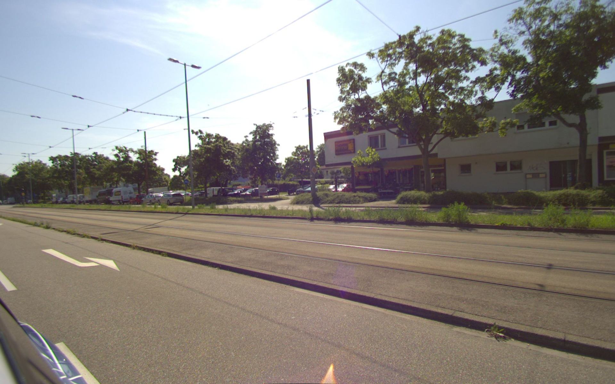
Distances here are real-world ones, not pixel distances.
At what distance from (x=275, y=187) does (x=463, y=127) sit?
58.6m

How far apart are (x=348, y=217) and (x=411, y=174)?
2588 cm

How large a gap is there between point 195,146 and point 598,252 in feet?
134

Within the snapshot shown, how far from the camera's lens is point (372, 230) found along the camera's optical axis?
33.6 feet

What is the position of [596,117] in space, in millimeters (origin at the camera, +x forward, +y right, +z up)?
(20417, 18750, 4553)

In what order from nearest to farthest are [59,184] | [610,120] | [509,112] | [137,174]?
[610,120] → [509,112] → [137,174] → [59,184]

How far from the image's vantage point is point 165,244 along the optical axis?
953 cm

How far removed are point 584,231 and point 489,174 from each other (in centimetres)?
2025

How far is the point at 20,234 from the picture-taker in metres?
14.7

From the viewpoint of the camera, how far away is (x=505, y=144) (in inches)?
936

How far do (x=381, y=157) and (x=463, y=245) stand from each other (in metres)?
24.0

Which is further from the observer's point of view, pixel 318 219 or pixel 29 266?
pixel 318 219

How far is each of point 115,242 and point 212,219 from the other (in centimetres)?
723

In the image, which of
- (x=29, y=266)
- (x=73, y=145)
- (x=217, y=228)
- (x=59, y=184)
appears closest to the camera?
(x=29, y=266)

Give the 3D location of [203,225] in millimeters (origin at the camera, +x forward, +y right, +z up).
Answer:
(14437, -4484, -1530)

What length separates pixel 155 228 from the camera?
14.6 m

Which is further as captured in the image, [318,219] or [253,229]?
[318,219]

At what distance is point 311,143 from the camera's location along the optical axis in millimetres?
27612

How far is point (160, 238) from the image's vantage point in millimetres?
10931

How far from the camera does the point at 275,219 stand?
15092mm

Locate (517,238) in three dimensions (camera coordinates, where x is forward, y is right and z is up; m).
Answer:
(7.85, 5.29, -1.13)

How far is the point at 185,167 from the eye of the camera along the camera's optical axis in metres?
41.7
